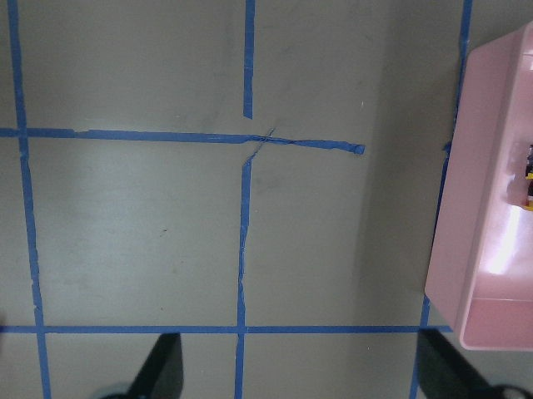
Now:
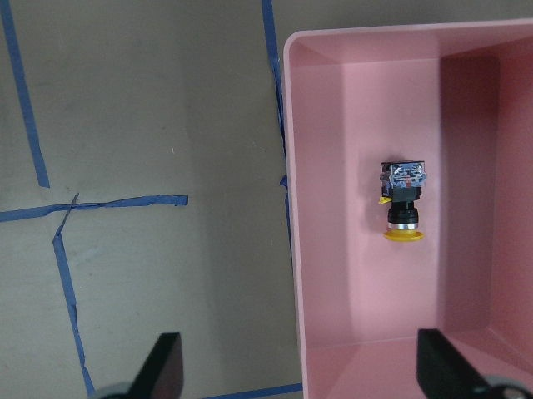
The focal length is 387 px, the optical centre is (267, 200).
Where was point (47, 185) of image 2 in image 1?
[250, 117]
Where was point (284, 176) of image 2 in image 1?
[448, 143]
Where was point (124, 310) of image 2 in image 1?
[287, 237]
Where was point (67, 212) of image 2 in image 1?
[261, 143]
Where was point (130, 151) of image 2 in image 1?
[326, 99]
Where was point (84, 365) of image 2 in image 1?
[241, 281]
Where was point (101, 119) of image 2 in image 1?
[309, 66]
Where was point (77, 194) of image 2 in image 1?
[273, 128]
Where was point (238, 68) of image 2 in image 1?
[433, 43]
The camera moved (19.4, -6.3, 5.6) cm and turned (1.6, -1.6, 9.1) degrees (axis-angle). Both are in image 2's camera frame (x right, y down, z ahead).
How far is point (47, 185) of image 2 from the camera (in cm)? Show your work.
Match in image 1: (250, 117)
Lens distortion: small
With the camera's turn undone = (250, 117) rotated by (-1.6, 1.6, -9.1) degrees = (249, 131)
Parallax in x = 249 - 47 = 202 px
Pixels from centre = 249 - 267 = -18 px
Depth = (focal length × move right - pixels from centre × move ahead) / parallax = (387 × 19.4 - (-18) × 5.6) / 202 = (7507.8 - (-100.8)) / 202 = 7608.6 / 202 = 37.7 cm
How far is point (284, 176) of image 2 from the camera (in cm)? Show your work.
Match in image 1: (448, 143)
Lens distortion: small
With the camera's turn undone = (448, 143) rotated by (-1.6, 1.6, -9.1) degrees = (450, 124)
Parallax in x = 450 - 284 = 166 px
Pixels from centre = 450 - 267 = 183 px
Depth = (focal length × move right - pixels from centre × move ahead) / parallax = (387 × 19.4 - 183 × 5.6) / 166 = (7507.8 - 1024.8) / 166 = 6483 / 166 = 39.1 cm
